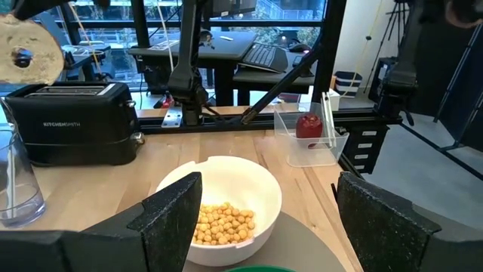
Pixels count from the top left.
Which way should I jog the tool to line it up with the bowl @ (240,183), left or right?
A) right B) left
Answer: B
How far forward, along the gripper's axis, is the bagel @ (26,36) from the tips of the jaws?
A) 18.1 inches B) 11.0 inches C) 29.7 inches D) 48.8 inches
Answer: B
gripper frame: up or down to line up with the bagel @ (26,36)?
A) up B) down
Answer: A
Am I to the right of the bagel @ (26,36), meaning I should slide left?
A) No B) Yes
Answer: B
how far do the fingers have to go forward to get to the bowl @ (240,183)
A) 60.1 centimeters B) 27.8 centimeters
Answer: B
